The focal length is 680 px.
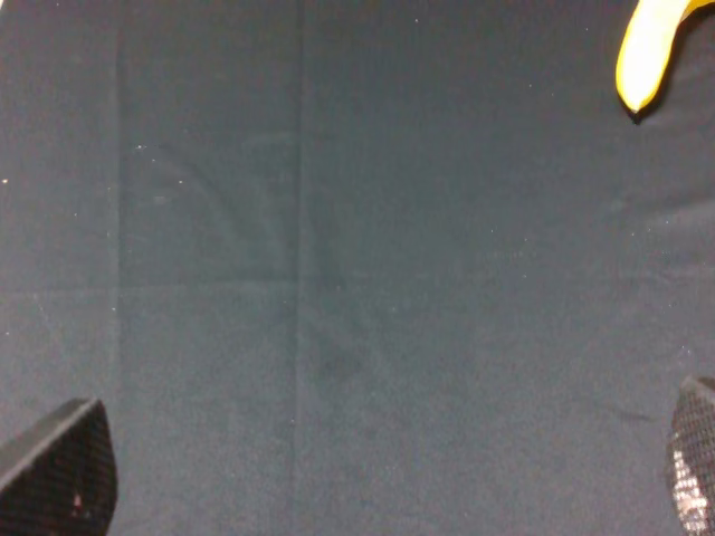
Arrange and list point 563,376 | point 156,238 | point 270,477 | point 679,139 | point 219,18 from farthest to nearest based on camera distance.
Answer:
point 219,18 → point 679,139 → point 156,238 → point 563,376 → point 270,477

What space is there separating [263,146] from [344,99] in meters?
0.069

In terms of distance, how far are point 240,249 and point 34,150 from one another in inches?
6.29

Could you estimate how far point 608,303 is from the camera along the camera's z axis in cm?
39.1

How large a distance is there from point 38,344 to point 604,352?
0.309 m

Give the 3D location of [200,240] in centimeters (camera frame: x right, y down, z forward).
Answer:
(-9.4, -1.4, 41.0)

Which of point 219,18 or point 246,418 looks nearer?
point 246,418

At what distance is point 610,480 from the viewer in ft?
1.111

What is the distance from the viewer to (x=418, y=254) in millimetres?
407

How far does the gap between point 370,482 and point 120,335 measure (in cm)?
15.9

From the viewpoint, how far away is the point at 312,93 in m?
0.479

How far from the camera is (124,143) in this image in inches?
17.75

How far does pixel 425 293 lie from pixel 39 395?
8.45 inches

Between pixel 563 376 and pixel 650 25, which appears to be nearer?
pixel 563 376

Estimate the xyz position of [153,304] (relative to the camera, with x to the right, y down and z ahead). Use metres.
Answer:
(-0.115, 0.023, 0.387)

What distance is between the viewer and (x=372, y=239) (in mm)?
412

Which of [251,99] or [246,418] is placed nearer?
[246,418]

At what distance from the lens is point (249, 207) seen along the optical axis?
0.424 metres

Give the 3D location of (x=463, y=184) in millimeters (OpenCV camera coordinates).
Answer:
(68, -51, 436)

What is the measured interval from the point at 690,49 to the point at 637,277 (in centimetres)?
21.1

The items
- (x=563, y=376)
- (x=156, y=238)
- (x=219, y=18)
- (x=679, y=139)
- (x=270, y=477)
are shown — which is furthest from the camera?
(x=219, y=18)

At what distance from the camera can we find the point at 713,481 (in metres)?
0.102

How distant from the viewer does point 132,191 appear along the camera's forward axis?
43.0cm
